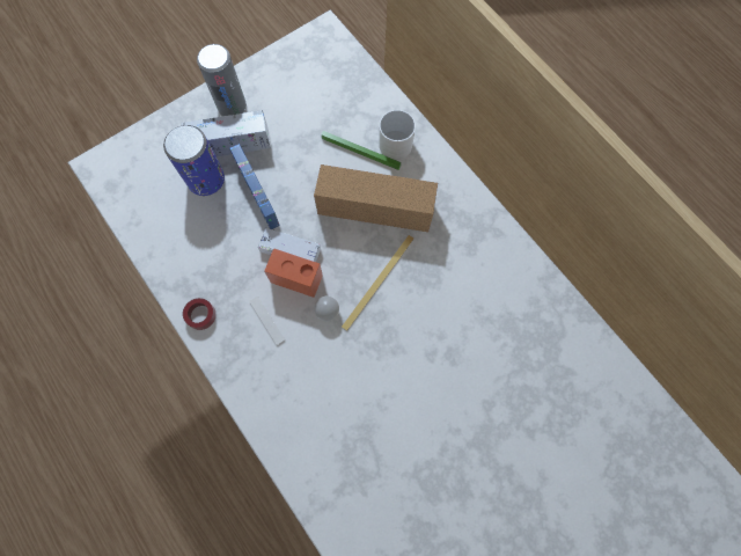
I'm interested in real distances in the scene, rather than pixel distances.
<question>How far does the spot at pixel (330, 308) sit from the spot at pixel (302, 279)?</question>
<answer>0.062 m</answer>
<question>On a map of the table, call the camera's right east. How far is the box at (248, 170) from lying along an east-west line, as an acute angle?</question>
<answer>62 degrees</answer>
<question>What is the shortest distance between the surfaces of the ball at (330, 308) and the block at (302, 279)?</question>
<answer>0.012 m</answer>
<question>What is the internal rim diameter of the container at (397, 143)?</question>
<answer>0.057 m</answer>
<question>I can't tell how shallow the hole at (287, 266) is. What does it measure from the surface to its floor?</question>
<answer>0.003 m</answer>
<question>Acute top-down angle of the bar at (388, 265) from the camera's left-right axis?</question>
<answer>55 degrees</answer>
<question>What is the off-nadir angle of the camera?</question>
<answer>18 degrees</answer>
